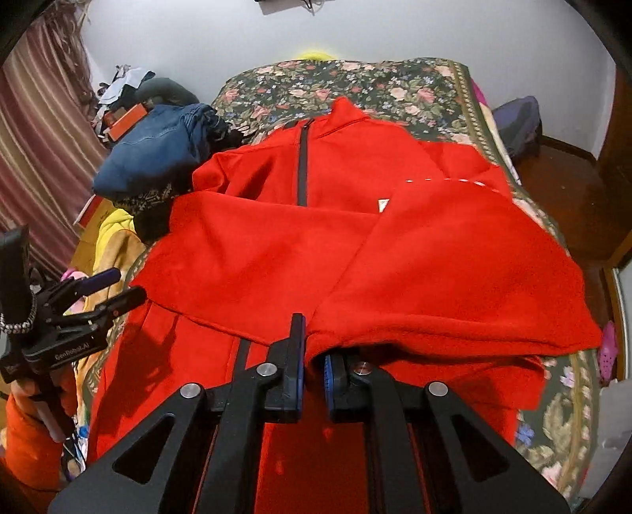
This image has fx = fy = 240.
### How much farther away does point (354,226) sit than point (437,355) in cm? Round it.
10 centimeters

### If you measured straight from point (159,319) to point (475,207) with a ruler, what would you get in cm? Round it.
31 centimeters

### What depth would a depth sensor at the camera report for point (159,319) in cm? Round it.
23 centimeters

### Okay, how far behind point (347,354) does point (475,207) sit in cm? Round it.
4 centimeters

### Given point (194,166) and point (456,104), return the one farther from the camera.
Point (456,104)

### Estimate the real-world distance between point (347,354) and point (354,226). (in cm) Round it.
13 centimeters

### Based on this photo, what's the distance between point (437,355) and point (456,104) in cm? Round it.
59 centimeters

